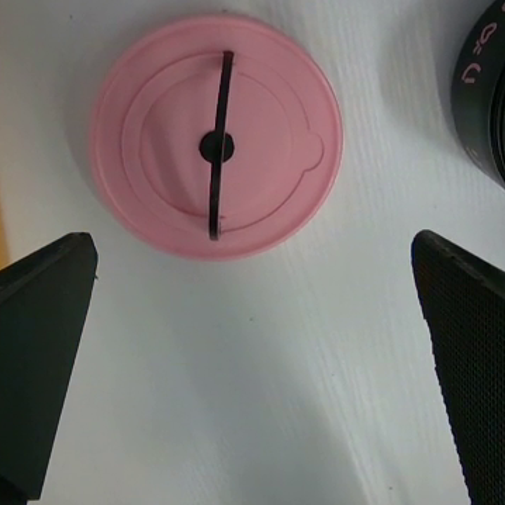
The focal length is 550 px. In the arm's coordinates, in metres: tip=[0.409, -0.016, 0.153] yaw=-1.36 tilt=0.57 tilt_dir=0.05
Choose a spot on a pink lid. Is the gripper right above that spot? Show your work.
Pink lid: pixel (217, 151)
Where the gripper would land: (228, 148)
Gap right in the picture ≈ -0.006 m
Gap up in the picture ≈ -0.002 m
Picture right, in the arm's axes = (cos(yaw), sin(yaw)) = (cos(-1.36), sin(-1.36)) = (0.209, -0.978)
Picture up, in the arm's axes = (-sin(yaw), cos(yaw)) = (0.978, 0.209)
Move = gap right · picture right + gap up · picture up = -0.006 · (0.209, -0.978) + (-0.002) · (0.978, 0.209) = (-0.003, 0.005) m
Target = tip + move = (0.409, -0.016) + (-0.003, 0.005) = (0.406, -0.011) m
Length of the move = √((-0.003)² + 0.005²) = 0.006 m
Lined up (within 0.02 m)? 0.006 < 0.02, so yes
